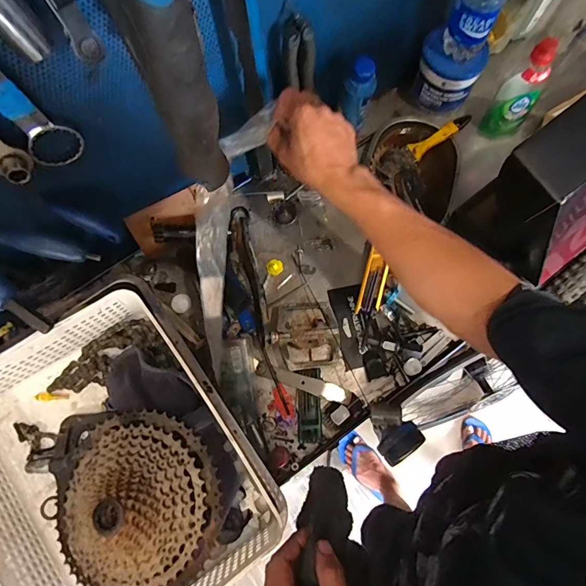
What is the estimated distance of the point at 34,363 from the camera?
1.560 ft

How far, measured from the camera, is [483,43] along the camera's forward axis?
60.0 centimetres

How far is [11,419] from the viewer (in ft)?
1.61

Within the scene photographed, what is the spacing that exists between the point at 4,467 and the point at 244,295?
35.3cm

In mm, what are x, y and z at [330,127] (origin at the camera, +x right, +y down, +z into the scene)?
(44, -190, 460)

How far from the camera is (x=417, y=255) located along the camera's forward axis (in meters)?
0.42

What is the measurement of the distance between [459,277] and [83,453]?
1.508ft

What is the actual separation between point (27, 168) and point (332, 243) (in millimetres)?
401

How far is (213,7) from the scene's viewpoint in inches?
16.18

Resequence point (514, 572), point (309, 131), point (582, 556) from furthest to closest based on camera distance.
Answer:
point (309, 131) → point (514, 572) → point (582, 556)

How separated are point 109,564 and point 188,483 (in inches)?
4.43

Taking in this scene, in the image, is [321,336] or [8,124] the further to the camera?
[321,336]

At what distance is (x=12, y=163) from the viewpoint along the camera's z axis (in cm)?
39.5

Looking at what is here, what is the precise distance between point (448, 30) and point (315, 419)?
0.61 meters

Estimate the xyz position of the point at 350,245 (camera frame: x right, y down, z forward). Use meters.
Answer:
(0.094, -0.076, 0.632)

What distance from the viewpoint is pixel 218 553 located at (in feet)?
1.48

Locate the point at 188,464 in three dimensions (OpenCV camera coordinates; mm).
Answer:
(-110, 182, 416)

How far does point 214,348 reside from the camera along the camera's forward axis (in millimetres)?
514

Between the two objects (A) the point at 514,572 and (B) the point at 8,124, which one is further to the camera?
(B) the point at 8,124

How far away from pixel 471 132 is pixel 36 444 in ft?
2.70

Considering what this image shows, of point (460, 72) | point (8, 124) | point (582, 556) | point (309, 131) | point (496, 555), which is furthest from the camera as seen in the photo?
point (460, 72)

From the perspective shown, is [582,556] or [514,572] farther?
[514,572]

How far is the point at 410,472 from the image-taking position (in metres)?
1.25
